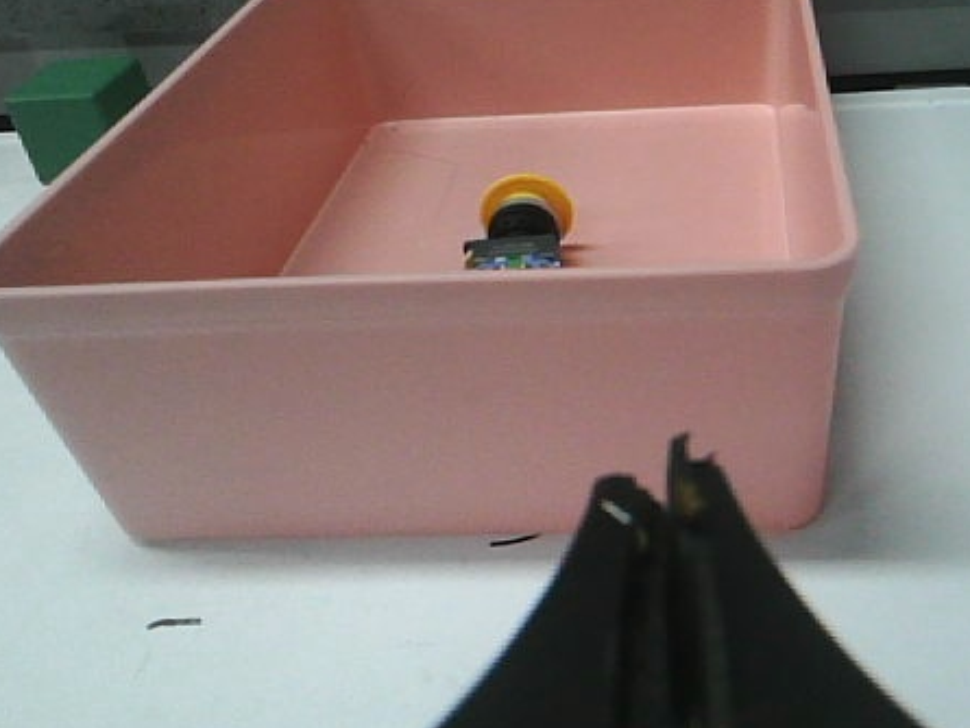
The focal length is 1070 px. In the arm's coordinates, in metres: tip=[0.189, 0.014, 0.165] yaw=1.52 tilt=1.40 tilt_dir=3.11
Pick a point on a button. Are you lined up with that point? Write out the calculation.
Button: pixel (522, 221)
Where the gripper would land if lowered vertically: below the picture
Error right in the picture ~ -0.065 m
Error up in the picture ~ 0.287 m
Picture right, in the arm's axes = (cos(yaw), sin(yaw)) = (cos(1.52), sin(1.52)) = (0.051, 0.999)
Picture up, in the arm's axes = (-sin(yaw), cos(yaw)) = (-0.999, 0.051)
Move = error right * picture right + error up * picture up = -0.065 * (0.051, 0.999) + 0.287 * (-0.999, 0.051) = (-0.290, -0.050) m
Target = tip + move = (0.189, 0.014) + (-0.290, -0.050) = (-0.101, -0.036) m
Distance to move = sqrt((-0.290)**2 + (-0.050)**2) = 0.294 m
Lined up (within 0.02 m)? 0.294 >= 0.02, so no
